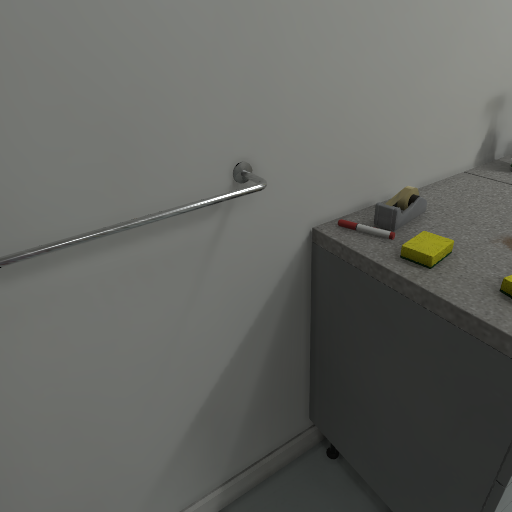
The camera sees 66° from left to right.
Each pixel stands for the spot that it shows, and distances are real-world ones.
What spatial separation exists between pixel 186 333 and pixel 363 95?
0.663 m

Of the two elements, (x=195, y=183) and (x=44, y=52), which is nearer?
(x=44, y=52)

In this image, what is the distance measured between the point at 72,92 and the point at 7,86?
3.19 inches

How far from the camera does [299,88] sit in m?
0.782

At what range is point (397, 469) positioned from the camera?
98.0 centimetres

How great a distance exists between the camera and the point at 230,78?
696 millimetres

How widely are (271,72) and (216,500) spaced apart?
1.193 metres

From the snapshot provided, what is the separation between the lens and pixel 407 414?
0.877m

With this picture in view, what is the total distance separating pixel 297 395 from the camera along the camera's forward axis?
1.233 meters

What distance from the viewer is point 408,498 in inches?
38.57

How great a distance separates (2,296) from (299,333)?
28.63 inches

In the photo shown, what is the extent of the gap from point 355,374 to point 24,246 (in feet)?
2.600

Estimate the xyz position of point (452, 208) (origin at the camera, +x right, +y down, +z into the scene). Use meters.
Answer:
(0.500, -0.121, 1.001)

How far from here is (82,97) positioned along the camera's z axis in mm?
585

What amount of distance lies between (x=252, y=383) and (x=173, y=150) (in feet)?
2.226

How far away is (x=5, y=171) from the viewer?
57.0cm

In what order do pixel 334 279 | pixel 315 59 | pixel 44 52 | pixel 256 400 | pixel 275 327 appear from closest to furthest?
pixel 44 52, pixel 315 59, pixel 334 279, pixel 275 327, pixel 256 400

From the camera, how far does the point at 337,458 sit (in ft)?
4.448

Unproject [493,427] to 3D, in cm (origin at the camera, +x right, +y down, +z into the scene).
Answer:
(41.6, 30.0, 68.9)

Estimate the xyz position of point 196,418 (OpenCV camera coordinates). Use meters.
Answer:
(-0.154, 0.420, 1.017)

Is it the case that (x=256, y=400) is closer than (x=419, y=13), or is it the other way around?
(x=419, y=13)

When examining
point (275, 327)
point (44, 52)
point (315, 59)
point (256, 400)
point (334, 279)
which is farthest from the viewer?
point (256, 400)
